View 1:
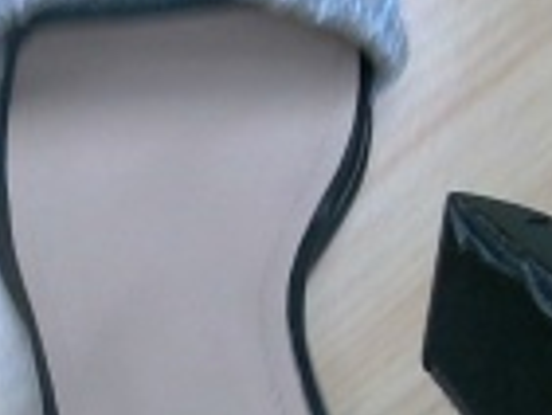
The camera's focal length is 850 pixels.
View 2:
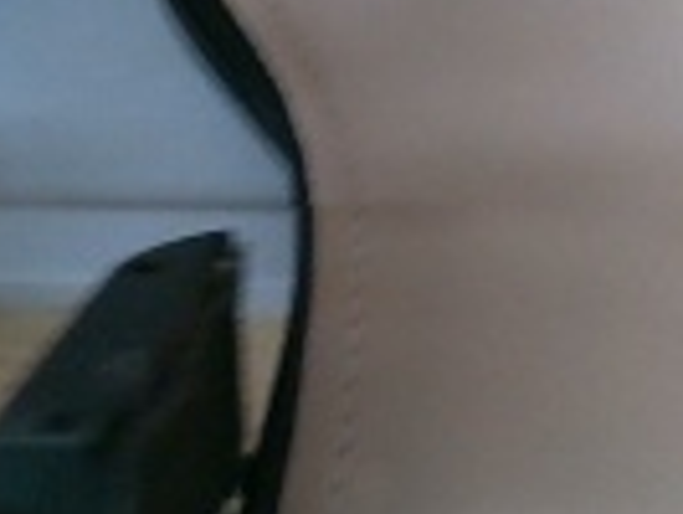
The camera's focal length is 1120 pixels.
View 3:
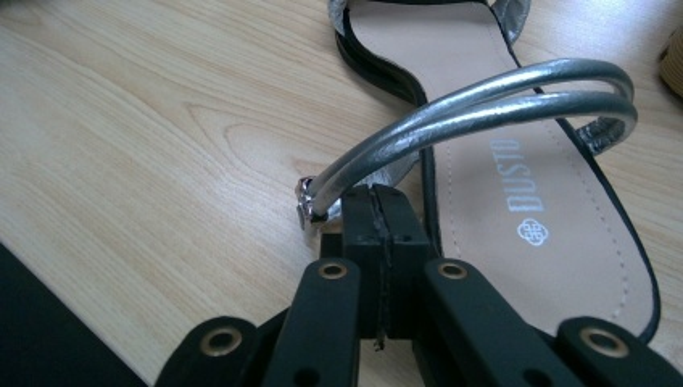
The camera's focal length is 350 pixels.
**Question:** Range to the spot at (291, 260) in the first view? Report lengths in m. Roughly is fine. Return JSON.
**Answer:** {"result_m": 0.17}

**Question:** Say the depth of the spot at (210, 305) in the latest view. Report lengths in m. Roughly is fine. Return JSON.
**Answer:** {"result_m": 0.13}

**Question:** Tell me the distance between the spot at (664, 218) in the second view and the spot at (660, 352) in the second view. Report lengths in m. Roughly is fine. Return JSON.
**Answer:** {"result_m": 0.02}

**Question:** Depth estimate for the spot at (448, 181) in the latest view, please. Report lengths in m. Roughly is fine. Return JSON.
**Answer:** {"result_m": 0.10}

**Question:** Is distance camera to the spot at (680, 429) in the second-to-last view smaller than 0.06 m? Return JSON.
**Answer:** {"result": false}

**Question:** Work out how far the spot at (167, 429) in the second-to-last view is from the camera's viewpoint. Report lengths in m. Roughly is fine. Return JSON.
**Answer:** {"result_m": 0.08}

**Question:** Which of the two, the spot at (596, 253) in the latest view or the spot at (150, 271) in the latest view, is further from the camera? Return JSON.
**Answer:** {"result": "spot at (150, 271) in the latest view"}

